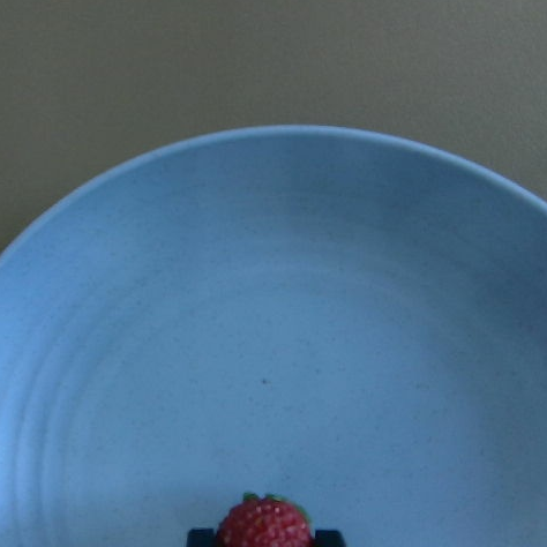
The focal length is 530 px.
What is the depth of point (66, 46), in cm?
19.2
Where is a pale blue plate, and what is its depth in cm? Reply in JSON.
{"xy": [330, 319], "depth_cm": 17.5}
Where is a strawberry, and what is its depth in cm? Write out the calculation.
Position in the image: (269, 521)
Endpoints: (224, 520), (308, 520)
Size in pixels = 308 - 224 = 84 px
Actual size: about 2.3 cm
Depth = focal length * actual size / size in pixels = 530 * 2.3 / 84 = 14.5 cm
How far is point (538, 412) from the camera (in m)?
0.164
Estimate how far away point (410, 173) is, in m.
0.158
